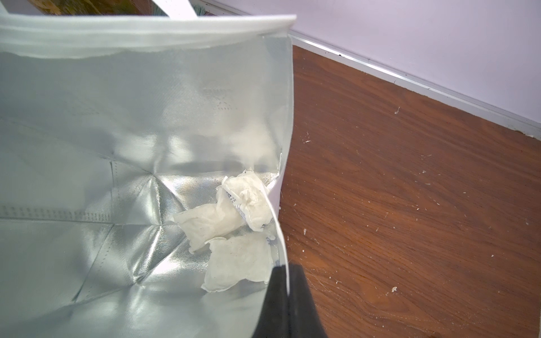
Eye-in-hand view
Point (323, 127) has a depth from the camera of 39.6 centimeters.
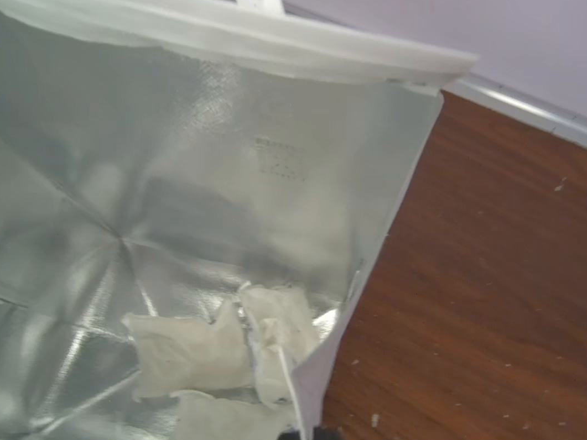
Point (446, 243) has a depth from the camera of 38.1 centimeters.
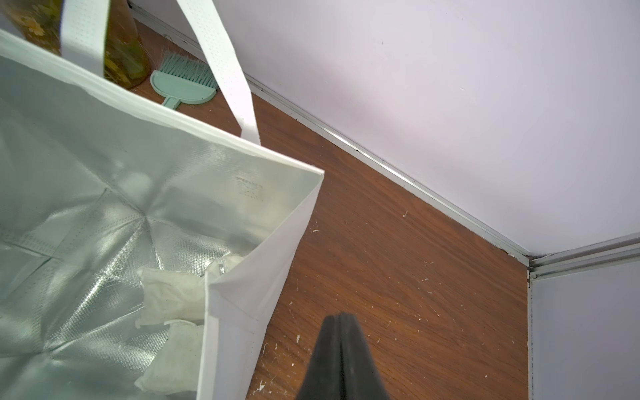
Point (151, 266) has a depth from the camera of 32.0 centimeters.
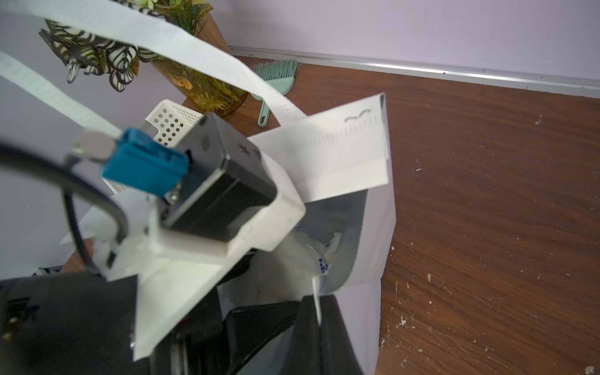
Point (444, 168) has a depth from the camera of 35.1 centimeters.
